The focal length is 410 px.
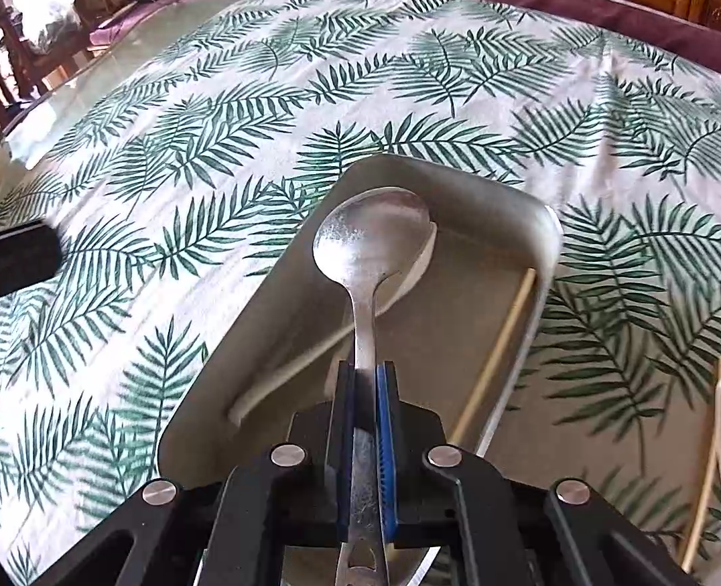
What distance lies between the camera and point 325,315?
0.756 feet

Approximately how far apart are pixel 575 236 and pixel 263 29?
489 mm

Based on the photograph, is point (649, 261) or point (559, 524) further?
point (649, 261)

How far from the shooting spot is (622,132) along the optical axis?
28.6cm

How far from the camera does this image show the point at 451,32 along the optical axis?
1.316 feet

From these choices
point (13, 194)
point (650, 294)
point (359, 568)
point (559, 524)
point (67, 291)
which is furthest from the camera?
point (13, 194)

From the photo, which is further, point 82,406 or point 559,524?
point 82,406

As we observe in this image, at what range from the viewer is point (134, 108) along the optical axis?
1.350 ft

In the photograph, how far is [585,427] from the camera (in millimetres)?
184

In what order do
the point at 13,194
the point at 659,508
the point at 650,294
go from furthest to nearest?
the point at 13,194, the point at 650,294, the point at 659,508

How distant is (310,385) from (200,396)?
0.061m

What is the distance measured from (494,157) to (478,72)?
0.420 ft

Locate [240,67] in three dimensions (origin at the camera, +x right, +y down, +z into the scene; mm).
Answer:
(-142, -263, 418)

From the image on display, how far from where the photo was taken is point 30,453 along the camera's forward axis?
21.2 centimetres

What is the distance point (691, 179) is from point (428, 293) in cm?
25.3

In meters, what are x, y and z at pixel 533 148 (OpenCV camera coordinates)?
(0.134, -0.111, 0.286)

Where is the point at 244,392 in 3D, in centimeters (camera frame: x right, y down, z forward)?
(-5.9, 5.1, 20.2)

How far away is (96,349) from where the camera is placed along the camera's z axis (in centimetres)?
24.9

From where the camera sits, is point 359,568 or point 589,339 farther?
point 589,339

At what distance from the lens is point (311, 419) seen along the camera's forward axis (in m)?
0.096

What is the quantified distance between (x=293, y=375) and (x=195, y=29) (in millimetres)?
609

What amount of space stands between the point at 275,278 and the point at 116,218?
8.65 inches

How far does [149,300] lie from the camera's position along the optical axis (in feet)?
0.866
